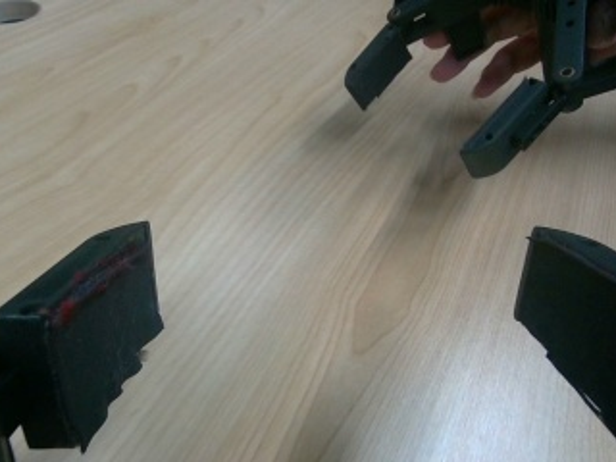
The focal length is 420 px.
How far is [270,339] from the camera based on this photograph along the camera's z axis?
177 millimetres

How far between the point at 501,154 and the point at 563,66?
1.58 inches

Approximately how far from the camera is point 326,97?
11.94 inches

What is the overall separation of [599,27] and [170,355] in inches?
8.54

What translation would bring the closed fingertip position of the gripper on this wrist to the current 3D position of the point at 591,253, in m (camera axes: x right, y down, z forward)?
(0.046, -0.002, -0.033)

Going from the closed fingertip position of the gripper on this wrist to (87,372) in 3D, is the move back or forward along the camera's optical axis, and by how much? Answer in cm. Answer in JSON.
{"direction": "back", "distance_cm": 4.4}

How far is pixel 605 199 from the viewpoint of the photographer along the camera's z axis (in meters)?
0.26

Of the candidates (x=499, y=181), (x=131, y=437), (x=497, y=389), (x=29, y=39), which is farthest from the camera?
(x=29, y=39)

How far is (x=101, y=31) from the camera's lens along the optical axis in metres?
0.34

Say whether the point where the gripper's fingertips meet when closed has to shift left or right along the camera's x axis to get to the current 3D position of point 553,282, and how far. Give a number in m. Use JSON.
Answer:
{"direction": "right", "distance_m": 0.042}

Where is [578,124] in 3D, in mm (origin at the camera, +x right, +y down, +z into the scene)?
(199, -79, 309)

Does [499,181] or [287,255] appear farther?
[499,181]

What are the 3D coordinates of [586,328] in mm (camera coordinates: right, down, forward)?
(51, 18, 77)

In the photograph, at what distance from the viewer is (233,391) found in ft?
0.53

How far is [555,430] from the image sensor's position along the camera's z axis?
163 mm

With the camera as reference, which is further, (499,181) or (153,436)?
(499,181)

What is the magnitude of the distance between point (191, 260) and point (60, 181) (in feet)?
0.31

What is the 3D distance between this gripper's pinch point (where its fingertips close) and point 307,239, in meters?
0.10

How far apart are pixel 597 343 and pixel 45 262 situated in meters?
0.21

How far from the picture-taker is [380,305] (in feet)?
0.64

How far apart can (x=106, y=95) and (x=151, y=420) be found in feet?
0.74

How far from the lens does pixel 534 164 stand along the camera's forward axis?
27.3 cm

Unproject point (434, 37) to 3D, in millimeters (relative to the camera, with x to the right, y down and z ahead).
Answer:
(70, -108, 234)

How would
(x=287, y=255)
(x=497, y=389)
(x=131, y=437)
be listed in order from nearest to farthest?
(x=131, y=437)
(x=497, y=389)
(x=287, y=255)

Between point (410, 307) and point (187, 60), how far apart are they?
25.2 cm

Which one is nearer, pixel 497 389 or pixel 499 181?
pixel 497 389

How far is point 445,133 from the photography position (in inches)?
11.29
